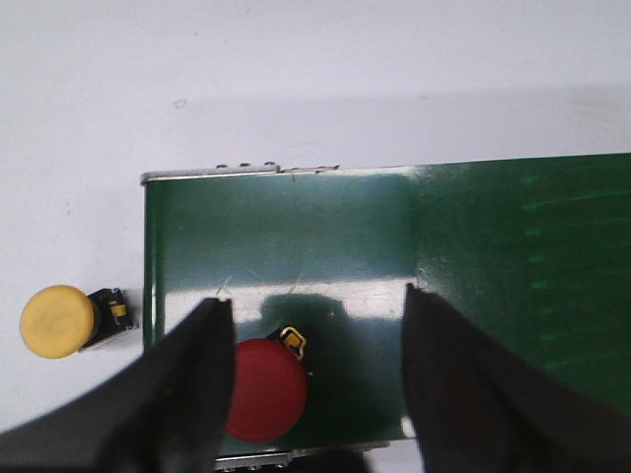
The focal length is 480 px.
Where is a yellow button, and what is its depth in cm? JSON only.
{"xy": [57, 315], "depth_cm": 26.1}
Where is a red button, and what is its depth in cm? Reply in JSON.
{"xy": [254, 424], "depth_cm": 19.8}
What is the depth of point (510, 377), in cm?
7.9
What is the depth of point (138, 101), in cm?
35.8
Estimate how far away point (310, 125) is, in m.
0.36
